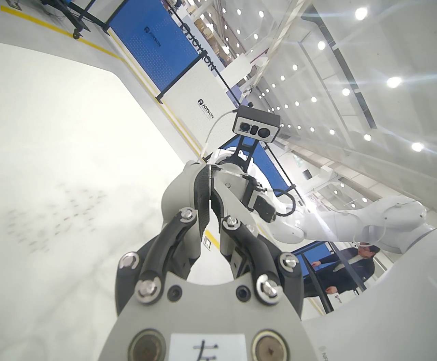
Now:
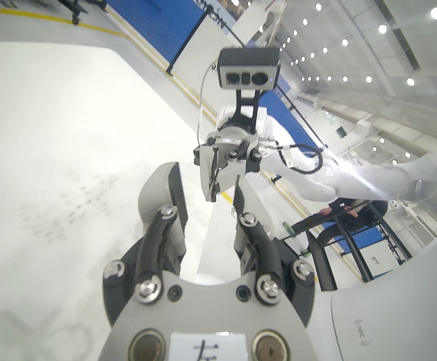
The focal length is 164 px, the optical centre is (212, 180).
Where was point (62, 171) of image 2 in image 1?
[54, 181]
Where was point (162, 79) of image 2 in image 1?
[152, 105]
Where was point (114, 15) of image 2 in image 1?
[114, 39]
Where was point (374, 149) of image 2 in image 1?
[335, 192]
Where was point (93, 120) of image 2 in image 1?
[89, 136]
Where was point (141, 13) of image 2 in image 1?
[141, 43]
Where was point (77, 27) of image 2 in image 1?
[77, 41]
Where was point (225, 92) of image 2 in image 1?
[208, 126]
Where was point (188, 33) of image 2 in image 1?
[182, 70]
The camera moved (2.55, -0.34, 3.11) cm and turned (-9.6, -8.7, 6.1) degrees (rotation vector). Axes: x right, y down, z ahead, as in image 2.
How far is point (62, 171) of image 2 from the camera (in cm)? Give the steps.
In image 1: (54, 181)
Lens distortion: too large to triangulate
Depth by eye ≈ 24.0 cm
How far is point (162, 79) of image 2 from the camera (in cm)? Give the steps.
In image 1: (152, 105)
Lens distortion: small
Corrected for the turn = (152, 105) rotated by (9.6, 8.7, -6.1) degrees = (166, 80)
Parallax in x = 166 - 162 = 4 px, too small to triangulate
Depth by eye ≈ 258.8 cm
